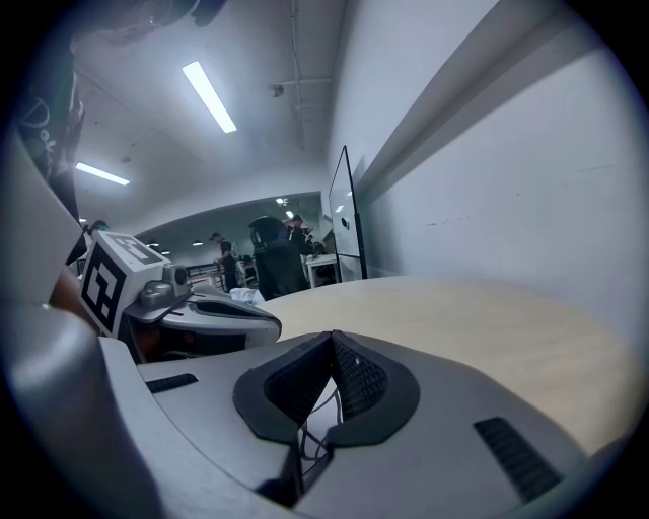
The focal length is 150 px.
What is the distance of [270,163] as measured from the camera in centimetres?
265.3

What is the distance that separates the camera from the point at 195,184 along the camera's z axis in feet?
8.170

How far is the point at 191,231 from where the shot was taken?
325.7cm

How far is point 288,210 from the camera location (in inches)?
140.89

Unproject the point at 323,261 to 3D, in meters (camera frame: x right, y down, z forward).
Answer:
(-0.062, 0.055, 2.410)

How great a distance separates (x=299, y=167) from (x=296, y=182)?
32.7cm

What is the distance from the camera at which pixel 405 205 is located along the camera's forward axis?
2.950 feet

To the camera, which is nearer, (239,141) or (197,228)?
(239,141)

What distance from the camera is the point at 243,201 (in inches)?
105.63

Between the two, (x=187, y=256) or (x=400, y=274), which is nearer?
(x=400, y=274)

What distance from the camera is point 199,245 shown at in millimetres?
3338

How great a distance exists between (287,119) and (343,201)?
1957mm

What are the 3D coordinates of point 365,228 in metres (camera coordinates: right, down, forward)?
(0.427, -0.329, 1.693)

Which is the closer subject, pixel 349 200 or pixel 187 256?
pixel 349 200

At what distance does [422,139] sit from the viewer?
59.1cm

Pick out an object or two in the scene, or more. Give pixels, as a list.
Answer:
- table (487, 314)

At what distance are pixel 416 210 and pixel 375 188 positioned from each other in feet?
1.867

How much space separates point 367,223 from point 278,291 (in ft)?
3.958
